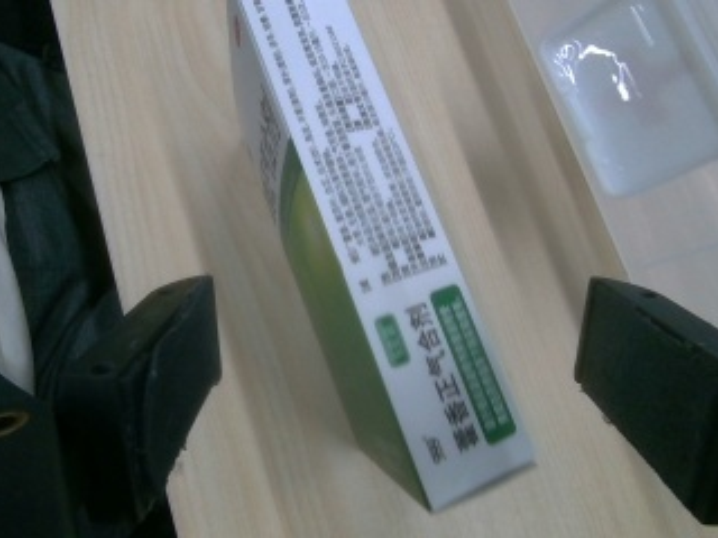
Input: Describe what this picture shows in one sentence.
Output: A white and green printed medicine-style box with Chinese text stands on a light wooden surface between two dark gripper fingers, with a translucent plastic container at the upper right.
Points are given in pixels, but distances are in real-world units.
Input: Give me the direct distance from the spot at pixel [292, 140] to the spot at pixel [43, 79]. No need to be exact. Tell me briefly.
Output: The distance is about 26 cm.
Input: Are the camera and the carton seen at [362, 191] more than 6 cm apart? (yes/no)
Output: Yes
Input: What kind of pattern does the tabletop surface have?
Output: It has a pale wood-grain pattern.
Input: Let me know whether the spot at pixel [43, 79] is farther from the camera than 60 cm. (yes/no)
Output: No
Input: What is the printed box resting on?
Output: A light wooden surface
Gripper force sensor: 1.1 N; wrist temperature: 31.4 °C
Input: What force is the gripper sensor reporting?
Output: The gripper force sensor reports 1.1 N.
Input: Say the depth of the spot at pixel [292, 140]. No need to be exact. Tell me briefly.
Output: 12 cm.
